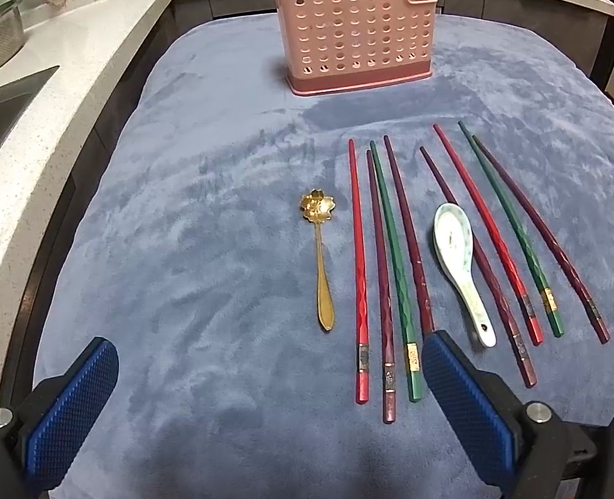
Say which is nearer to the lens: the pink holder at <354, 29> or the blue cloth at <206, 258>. The nearer one is the blue cloth.
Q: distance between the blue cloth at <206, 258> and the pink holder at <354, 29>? Around 11.3 inches.
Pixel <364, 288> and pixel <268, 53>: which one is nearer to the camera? Pixel <364, 288> is in front.
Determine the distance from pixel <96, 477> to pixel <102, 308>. Roughly 5.4 inches.
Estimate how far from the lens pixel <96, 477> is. Looks like 7.7 inches.
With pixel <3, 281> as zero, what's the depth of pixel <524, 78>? I'd say 6.8 inches.
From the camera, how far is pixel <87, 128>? That's 15.1 inches.
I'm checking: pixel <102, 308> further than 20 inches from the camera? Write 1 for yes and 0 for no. 0
